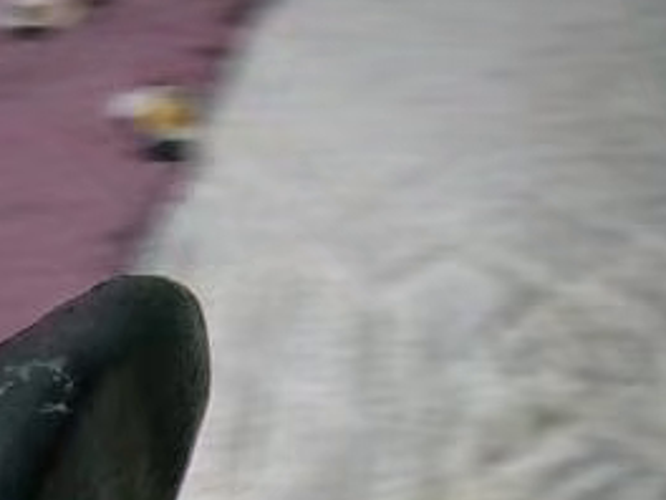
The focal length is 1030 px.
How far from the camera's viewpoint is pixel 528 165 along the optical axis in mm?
878

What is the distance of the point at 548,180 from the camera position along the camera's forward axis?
2.809 feet

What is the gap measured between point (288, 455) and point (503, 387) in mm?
143

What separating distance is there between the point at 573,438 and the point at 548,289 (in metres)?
0.15

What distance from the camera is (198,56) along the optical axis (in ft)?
3.53

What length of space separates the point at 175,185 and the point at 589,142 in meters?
0.36

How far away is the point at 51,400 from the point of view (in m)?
0.07

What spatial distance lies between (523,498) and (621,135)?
1.415ft

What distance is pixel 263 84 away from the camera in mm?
1064

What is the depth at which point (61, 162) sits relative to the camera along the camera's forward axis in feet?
3.04

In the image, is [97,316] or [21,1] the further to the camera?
[21,1]

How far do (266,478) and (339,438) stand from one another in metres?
0.05

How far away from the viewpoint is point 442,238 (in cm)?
80.5

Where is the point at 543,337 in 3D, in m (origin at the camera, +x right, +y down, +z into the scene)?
(0.144, 0.060, 0.692)

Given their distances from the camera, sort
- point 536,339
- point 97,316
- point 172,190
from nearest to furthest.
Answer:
point 97,316
point 536,339
point 172,190

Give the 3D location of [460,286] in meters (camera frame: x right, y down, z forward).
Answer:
(0.094, 0.028, 0.750)

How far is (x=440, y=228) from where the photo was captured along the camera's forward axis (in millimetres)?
816

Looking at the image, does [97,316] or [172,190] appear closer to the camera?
[97,316]

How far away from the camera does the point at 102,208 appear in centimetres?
86.5

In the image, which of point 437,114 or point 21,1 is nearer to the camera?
point 437,114

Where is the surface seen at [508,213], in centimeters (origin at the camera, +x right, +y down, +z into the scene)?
(14.2, -2.9, 82.1)

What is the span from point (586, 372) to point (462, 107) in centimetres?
38.7

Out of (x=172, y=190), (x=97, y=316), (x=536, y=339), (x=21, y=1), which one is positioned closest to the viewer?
(x=97, y=316)
